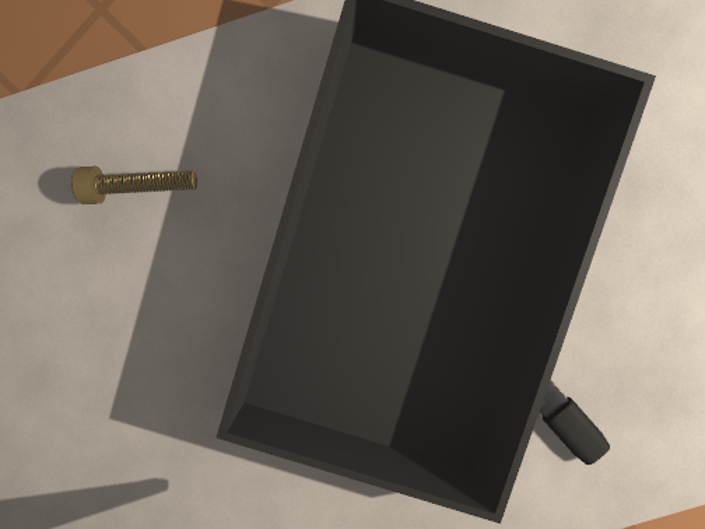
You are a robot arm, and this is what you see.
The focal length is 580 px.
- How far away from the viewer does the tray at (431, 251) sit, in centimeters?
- About 24.2 cm from the camera.
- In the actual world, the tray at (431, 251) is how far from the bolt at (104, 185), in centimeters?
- About 13.6 cm.
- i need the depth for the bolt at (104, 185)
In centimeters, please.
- It's 23.1 cm away.
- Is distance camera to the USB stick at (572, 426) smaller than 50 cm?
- yes
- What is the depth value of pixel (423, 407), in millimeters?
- About 245 mm from the camera.
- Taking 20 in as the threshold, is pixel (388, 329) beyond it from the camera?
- no
